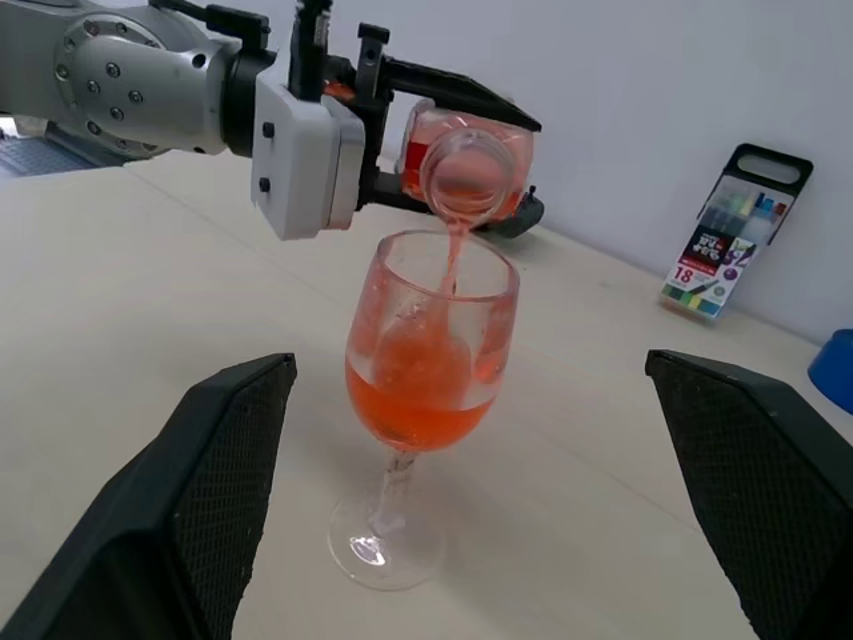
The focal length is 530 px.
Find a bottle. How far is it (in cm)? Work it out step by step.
Location: (463, 166)
Edge pixels: (402, 149), (525, 187)
Span in pixels = √((525 − 402)² + (187 − 149)²) = 129 px
Physical span ≈ 5.8 cm
Depth = focal length × physical span / span in pixels = 530 × 5.8 / 129 = 23.8 cm
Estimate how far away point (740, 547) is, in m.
0.075
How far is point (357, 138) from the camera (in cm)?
19.7
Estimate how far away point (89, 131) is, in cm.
23.8
